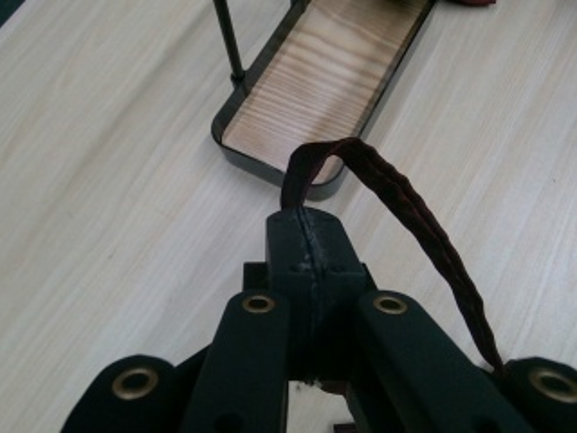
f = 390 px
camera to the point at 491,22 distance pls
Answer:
Maybe 0.319 m.
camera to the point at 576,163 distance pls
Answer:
Maybe 0.275 m.
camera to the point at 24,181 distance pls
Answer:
Maybe 0.311 m.
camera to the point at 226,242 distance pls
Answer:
Maybe 0.279 m.
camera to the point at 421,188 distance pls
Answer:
Maybe 0.280 m.
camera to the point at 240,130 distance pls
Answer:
Maybe 0.296 m.
